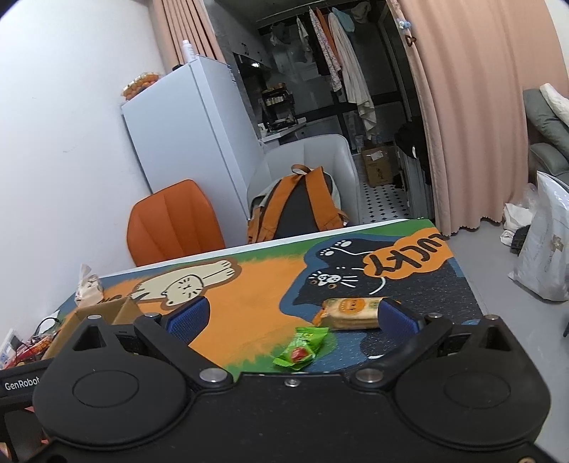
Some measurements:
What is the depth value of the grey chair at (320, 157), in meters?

0.91 meters

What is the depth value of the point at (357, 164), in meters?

2.96 meters

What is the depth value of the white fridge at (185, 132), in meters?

1.13 meters

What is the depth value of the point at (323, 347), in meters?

0.29 meters

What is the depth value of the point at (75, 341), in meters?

0.06 meters

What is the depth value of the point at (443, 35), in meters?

1.01 meters

